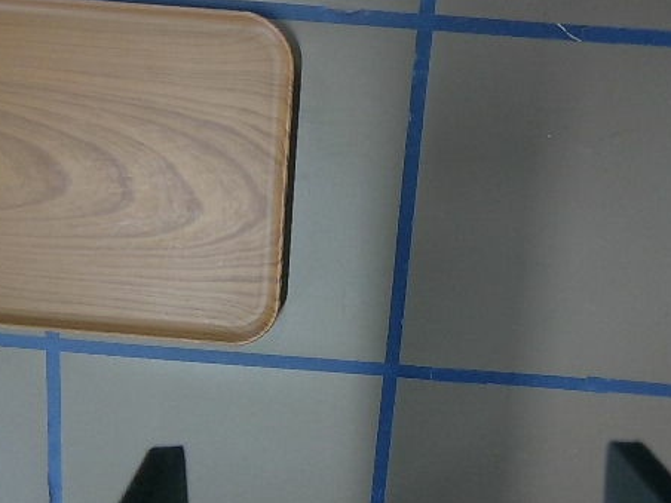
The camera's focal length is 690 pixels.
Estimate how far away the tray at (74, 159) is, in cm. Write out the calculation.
True size ≈ 22.7 cm
Edge pixels: (57, 329), (80, 0)
Size in pixels = √((80 − 57)² + (329 − 0)²) = 330 px
Distance = focal length × true size / size in pixels = 690 × 22.7 / 330 = 47.5 cm
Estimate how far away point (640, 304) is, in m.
0.48
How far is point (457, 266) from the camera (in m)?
0.47
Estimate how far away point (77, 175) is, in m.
0.47
